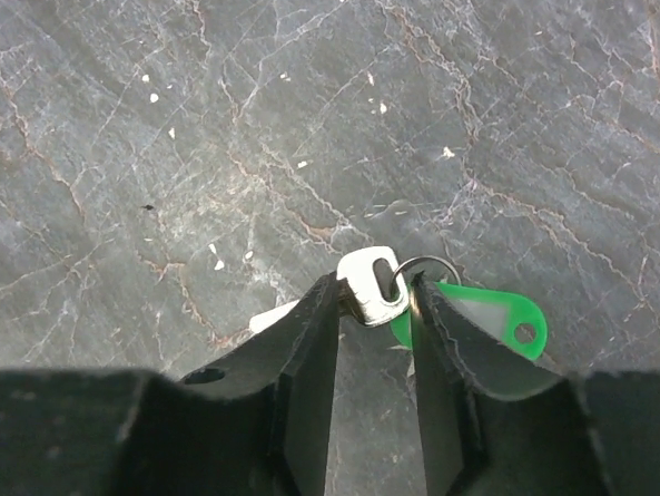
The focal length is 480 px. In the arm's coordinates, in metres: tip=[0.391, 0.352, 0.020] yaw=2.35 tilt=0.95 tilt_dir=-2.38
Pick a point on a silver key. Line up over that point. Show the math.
Silver key: at (363, 301)
Where the gripper would land: (374, 283)
Offset right in the picture ≈ -0.003 m
Offset up in the picture ≈ -0.006 m
Picture right, in the arm's axes = (cos(yaw), sin(yaw)) = (cos(2.35), sin(2.35)) = (-0.703, 0.711)
Picture up, in the arm's axes = (-sin(yaw), cos(yaw)) = (-0.711, -0.703)
Move = offset right × picture right + offset up × picture up = -0.003 × (-0.703, 0.711) + (-0.006) × (-0.711, -0.703) = (0.006, 0.002) m
Goal = tip + move = (0.391, 0.352) + (0.006, 0.002) = (0.397, 0.354) m
Distance to move = √(0.006² + 0.002²) = 0.006 m
Lined up already (within 0.02 m)? 0.006 < 0.02, so yes
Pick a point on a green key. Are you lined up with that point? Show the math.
Green key: at (501, 312)
Where the gripper would land: (374, 283)
Offset right in the picture ≈ 0.041 m
Offset up in the picture ≈ -0.010 m
Picture right, in the arm's axes = (cos(yaw), sin(yaw)) = (cos(2.35), sin(2.35)) = (-0.703, 0.711)
Picture up, in the arm's axes = (-sin(yaw), cos(yaw)) = (-0.711, -0.703)
Move = offset right × picture right + offset up × picture up = 0.041 × (-0.703, 0.711) + (-0.010) × (-0.711, -0.703) = (-0.022, 0.036) m
Goal = tip + move = (0.391, 0.352) + (-0.022, 0.036) = (0.369, 0.388) m
Distance to move = √((-0.022)² + 0.036²) = 0.042 m
Lined up (within 0.02 m)? 0.042 ≥ 0.02, so no
